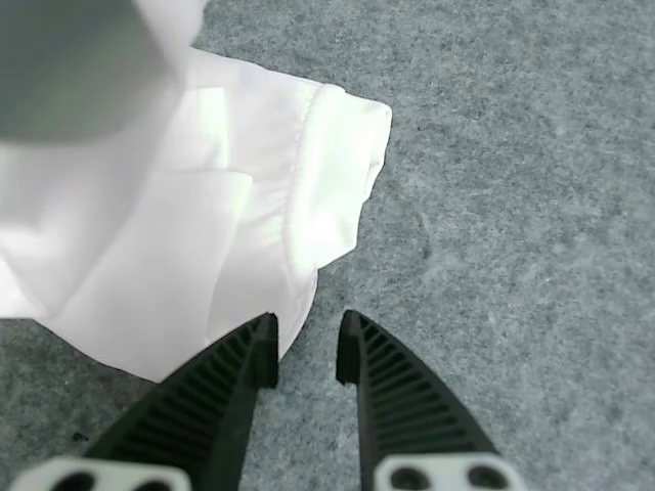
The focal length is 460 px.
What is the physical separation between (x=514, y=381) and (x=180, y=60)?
159 mm

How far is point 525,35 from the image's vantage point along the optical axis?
0.671ft

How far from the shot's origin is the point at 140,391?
161 millimetres

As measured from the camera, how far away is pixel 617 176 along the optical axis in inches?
7.22

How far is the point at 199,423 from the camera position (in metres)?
0.087

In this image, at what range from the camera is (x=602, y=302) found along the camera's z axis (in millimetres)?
169

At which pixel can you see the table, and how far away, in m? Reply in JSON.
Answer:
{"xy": [512, 205], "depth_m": 0.180}

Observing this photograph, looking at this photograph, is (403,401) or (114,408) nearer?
(403,401)

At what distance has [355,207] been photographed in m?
0.156

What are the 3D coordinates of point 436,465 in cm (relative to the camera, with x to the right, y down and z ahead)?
(1.8, 3.6, 7.5)

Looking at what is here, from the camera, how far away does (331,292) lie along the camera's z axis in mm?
171

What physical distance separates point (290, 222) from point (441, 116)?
87 millimetres

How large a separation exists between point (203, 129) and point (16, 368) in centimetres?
10.7

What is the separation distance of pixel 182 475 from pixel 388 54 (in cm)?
18.2

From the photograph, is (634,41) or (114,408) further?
(634,41)

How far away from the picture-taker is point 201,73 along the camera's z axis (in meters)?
0.163

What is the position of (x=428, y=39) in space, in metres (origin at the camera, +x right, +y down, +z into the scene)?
(0.046, -0.089, 0.205)

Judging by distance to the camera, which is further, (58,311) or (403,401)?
(58,311)
